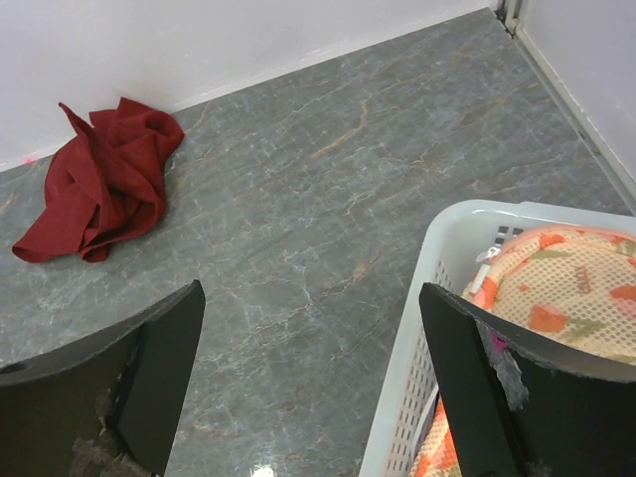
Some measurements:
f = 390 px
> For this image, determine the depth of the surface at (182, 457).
I'd say 0.369 m.
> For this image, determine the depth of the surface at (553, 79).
I'd say 0.474 m.
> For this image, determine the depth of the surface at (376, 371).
I'd say 0.362 m.
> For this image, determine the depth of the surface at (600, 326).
I'd say 0.228 m.
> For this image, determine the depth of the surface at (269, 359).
I'd say 0.391 m.
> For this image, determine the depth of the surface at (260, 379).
I'd say 0.384 m.
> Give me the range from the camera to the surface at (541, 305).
Somewhere near 0.249 m.
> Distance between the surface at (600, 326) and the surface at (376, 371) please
~0.189 m
